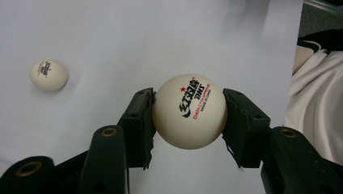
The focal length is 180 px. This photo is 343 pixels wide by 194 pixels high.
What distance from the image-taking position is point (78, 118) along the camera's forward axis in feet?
0.765

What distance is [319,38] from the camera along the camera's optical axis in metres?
0.394

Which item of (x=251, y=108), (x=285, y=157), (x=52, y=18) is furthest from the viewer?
(x=52, y=18)

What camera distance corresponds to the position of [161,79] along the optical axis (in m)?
0.254

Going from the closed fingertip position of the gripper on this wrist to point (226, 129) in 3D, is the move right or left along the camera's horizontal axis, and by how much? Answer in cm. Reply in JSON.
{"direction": "right", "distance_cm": 1.8}

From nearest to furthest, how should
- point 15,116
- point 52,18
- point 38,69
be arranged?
point 38,69 < point 15,116 < point 52,18

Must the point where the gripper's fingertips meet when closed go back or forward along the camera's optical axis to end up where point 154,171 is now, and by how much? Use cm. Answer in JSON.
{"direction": "forward", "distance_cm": 10.8}

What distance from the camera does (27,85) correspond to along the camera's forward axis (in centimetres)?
24.0

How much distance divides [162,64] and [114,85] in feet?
0.246

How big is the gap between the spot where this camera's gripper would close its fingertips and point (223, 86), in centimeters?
16.0

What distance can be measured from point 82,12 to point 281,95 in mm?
330

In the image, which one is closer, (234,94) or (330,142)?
(234,94)

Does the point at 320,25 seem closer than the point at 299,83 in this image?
No

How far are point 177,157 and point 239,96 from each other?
0.163 meters

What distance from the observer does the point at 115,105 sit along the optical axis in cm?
24.0

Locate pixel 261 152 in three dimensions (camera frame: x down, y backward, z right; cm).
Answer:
(2.3, -7.3, 3.8)

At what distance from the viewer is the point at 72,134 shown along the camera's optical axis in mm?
227

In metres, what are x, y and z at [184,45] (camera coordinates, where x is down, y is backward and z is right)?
(-0.079, -0.270, 0.020)

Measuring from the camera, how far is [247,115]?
72 mm

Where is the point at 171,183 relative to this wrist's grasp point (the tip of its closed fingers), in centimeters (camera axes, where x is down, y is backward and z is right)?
(10.2, -10.6, -0.9)

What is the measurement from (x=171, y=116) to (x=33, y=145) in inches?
9.19

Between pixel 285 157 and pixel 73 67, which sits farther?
pixel 73 67

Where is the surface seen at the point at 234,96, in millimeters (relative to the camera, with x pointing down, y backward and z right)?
(0, -86, 31)

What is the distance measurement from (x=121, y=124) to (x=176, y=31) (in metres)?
0.235

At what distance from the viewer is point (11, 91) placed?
237 mm

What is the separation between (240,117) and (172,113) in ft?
0.096

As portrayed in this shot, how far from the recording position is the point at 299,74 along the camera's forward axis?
1.083 feet
